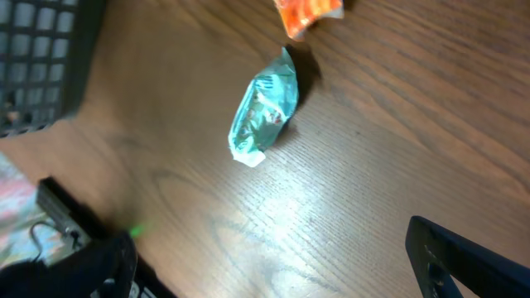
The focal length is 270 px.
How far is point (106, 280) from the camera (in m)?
0.080
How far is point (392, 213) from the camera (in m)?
0.258
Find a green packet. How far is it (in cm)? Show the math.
Position in the image: (267, 107)
Opposite edges: (233, 157), (293, 64)
Apparent size = √((293 − 233)² + (157 − 64)²) = 111 px
Physical size ≈ 10.7 cm
Distance = focal length × physical size / apparent size = 270 × 10.7 / 111 = 26.0 cm
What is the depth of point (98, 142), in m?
0.439
